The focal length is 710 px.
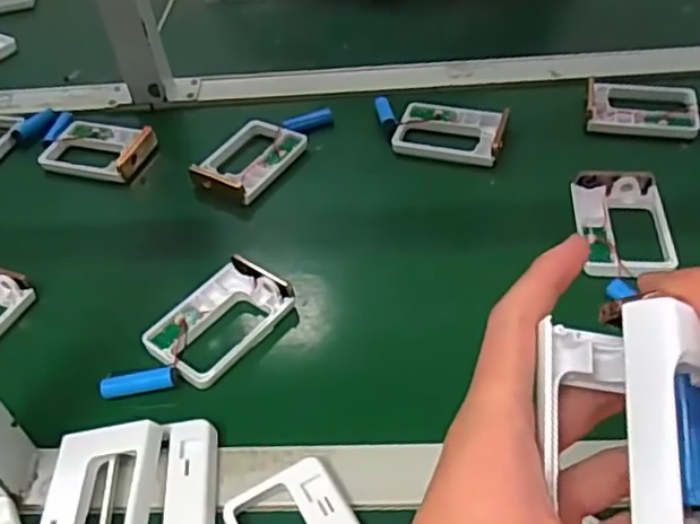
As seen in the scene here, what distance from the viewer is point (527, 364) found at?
223 millimetres

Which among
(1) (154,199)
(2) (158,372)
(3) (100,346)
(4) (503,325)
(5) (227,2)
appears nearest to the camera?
(4) (503,325)

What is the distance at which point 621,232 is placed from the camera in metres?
0.571

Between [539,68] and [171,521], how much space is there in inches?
22.22

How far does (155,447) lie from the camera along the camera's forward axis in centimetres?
42.4

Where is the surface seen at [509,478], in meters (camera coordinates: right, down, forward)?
(0.044, 0.059, 0.194)

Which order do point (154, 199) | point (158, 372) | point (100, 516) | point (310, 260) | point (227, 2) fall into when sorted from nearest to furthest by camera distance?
point (100, 516) → point (158, 372) → point (310, 260) → point (154, 199) → point (227, 2)

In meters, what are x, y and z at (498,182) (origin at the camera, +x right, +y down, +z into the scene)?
(0.136, -0.073, 0.651)

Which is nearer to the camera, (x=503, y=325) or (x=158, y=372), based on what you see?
(x=503, y=325)

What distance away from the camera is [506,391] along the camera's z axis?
0.212 m

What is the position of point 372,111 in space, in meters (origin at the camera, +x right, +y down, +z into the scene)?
(0.022, -0.149, 0.698)

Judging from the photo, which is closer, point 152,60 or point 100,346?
point 100,346

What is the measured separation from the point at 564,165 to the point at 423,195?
133 millimetres

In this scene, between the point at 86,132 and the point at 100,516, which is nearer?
the point at 100,516

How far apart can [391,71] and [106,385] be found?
1.452 feet

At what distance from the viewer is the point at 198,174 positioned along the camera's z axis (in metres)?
0.631

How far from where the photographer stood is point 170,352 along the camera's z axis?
50.1 cm

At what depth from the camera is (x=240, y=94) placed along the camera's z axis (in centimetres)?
77.1

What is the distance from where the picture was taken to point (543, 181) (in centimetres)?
64.6

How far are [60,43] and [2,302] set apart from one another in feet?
1.466

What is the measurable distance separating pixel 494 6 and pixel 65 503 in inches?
28.72

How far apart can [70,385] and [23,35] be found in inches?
22.09

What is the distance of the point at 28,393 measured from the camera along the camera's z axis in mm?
502
